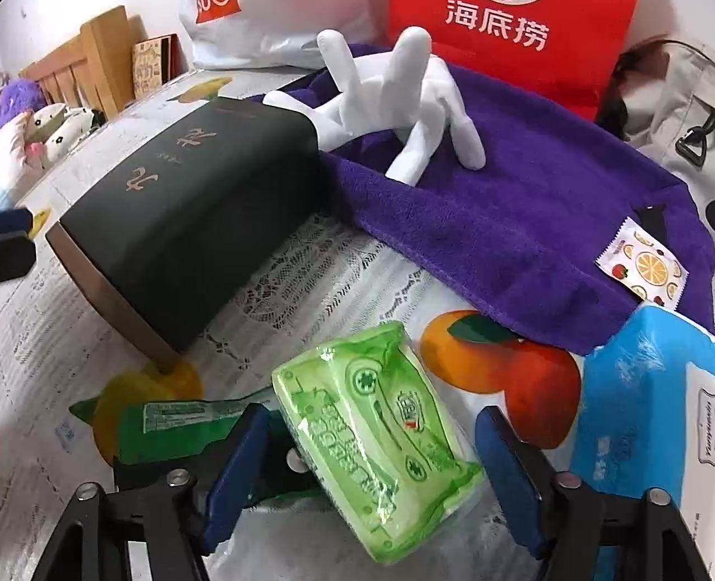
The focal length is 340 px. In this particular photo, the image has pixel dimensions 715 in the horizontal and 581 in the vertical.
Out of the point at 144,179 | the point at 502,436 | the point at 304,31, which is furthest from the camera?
the point at 304,31

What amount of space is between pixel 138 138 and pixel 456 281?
1.041 feet

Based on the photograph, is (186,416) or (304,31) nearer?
(186,416)

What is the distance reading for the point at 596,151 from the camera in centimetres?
23.2

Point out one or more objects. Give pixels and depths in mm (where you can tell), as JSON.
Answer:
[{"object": "wooden rack", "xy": [89, 63]}, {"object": "green pack", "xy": [372, 443], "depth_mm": 95}]

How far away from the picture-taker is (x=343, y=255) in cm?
17.4

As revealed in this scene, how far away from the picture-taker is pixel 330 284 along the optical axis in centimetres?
16.4

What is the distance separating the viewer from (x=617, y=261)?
0.170 meters

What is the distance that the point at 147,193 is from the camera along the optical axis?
113 millimetres

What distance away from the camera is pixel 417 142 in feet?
0.596

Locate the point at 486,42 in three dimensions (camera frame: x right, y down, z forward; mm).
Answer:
(114, -234, 239)

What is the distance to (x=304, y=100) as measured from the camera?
21.4cm

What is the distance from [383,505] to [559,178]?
25.0 cm

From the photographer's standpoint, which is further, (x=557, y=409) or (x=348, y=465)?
(x=557, y=409)

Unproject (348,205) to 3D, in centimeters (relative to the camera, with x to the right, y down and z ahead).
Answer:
(-0.5, -4.3, 16.8)

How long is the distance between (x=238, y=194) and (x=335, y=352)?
0.073 m

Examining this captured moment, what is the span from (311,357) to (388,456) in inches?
1.60

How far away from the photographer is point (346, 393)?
4.08 inches
